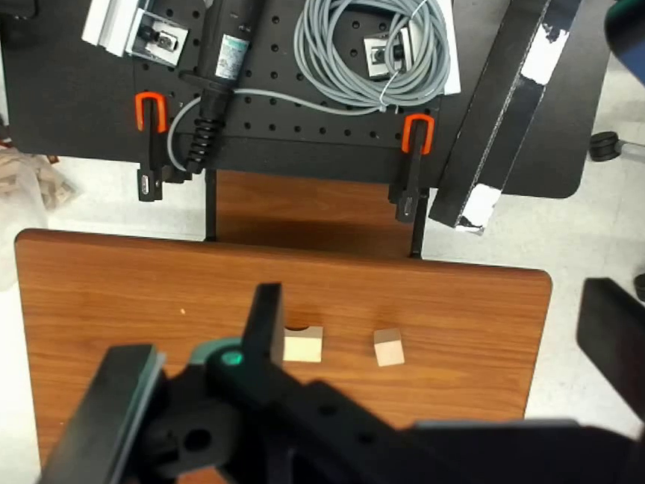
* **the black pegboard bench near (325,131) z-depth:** 55.3 cm
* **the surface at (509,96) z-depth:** 51.5 cm
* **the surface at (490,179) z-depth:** 55.0 cm
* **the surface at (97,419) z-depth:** 9.5 cm
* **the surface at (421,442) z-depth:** 8.4 cm
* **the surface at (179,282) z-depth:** 61.7 cm
